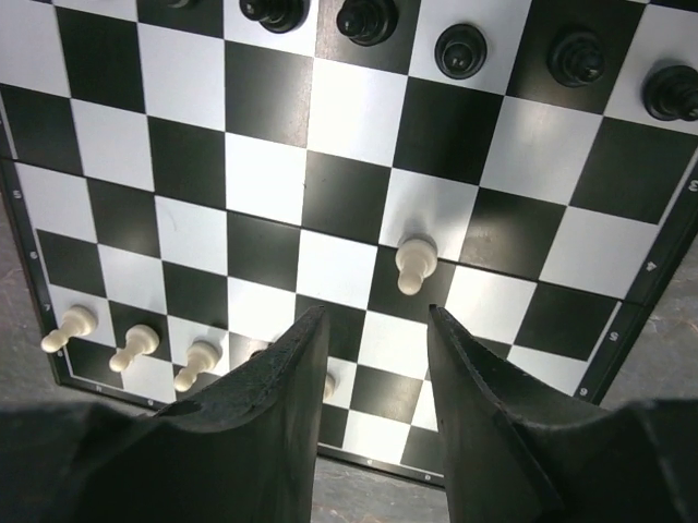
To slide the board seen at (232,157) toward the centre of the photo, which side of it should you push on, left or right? left
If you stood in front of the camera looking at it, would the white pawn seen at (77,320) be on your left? no
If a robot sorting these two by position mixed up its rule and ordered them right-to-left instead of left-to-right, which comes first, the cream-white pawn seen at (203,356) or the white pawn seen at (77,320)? the cream-white pawn
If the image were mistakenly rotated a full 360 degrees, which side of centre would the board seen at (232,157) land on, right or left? left
